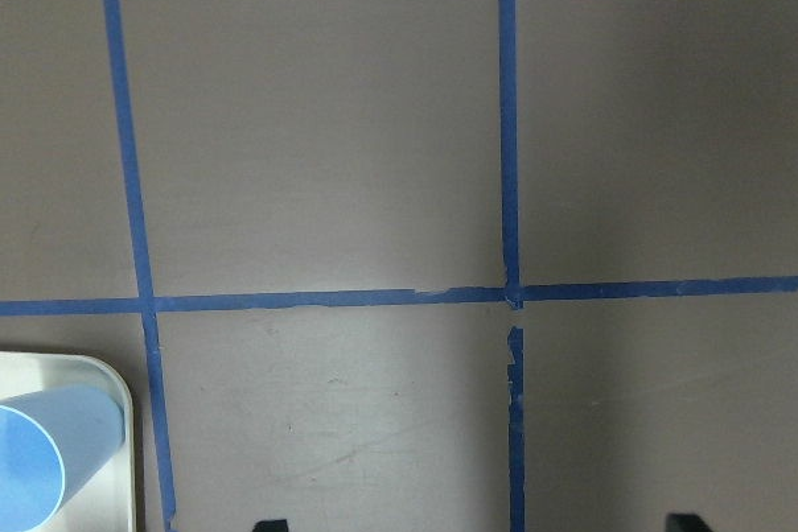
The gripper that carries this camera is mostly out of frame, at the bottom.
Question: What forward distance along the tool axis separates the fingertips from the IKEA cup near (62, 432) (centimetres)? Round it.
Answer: About 19 centimeters

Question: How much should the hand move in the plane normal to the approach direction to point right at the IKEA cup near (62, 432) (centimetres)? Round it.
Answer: Left: 22 centimeters, down: 3 centimeters

